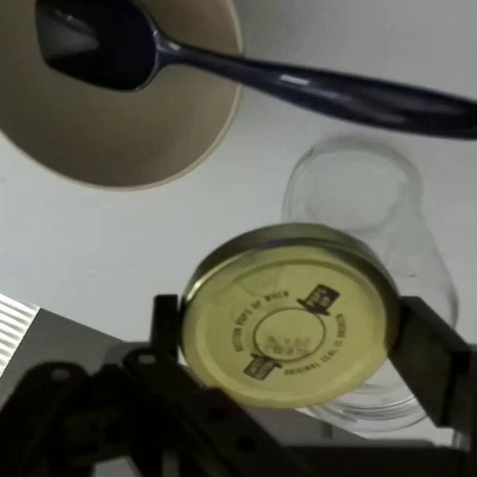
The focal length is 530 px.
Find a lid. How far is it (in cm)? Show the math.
Pixel: (290, 299)
Edge pixels: (183, 309), (397, 321)
Apparent span = √((397 − 183)² + (321 − 309)²) = 214 px
Actual span ≈ 6.2 cm
Depth = focal length × actual span / apparent span = 530 × 6.2 / 214 = 15.4 cm
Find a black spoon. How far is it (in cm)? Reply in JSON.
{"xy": [106, 46], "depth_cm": 28.8}
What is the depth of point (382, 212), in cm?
35.7
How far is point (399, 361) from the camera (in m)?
0.16
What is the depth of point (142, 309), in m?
0.46
